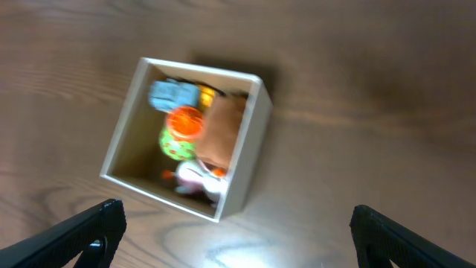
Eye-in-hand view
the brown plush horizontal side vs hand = Left.
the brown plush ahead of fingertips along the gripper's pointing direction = 23 cm.
